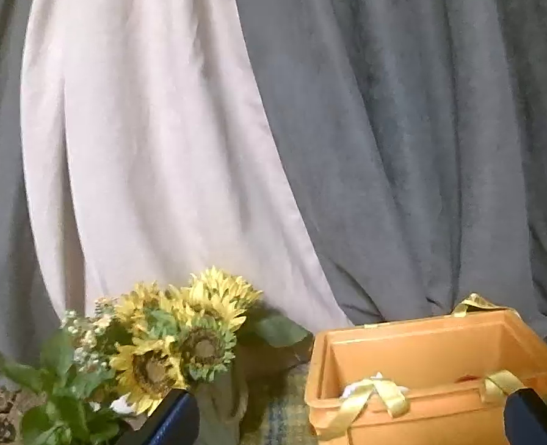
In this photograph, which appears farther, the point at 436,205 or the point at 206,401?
the point at 436,205

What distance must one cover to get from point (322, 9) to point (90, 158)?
15.89 inches

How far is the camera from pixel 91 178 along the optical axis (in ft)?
1.823

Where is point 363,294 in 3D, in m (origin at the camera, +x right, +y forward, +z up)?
(0.145, 0.585, -0.116)

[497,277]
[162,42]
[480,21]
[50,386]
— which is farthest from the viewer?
[162,42]

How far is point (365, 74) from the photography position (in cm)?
47.1

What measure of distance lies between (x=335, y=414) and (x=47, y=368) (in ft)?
1.007

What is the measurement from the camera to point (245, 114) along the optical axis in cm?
57.5

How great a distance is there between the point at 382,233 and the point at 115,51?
0.511 m

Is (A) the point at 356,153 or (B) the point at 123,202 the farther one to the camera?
(B) the point at 123,202

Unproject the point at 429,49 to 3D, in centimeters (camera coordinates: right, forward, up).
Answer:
(20.2, 45.6, 25.2)

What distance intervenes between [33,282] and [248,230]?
0.515 m

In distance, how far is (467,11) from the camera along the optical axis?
0.396m

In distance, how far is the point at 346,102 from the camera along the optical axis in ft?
1.513

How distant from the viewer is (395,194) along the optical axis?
49.5cm

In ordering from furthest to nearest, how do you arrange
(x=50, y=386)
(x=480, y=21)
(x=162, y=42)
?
1. (x=162, y=42)
2. (x=480, y=21)
3. (x=50, y=386)

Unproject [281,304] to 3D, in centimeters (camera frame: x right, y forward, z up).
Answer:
(1.2, 57.3, -12.6)

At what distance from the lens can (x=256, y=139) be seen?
0.583 m

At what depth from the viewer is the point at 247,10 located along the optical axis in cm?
52.6

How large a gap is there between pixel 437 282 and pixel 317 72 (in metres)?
0.346

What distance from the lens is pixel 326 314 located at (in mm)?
599

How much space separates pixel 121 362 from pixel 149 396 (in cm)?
4.8

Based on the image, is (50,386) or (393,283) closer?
(50,386)
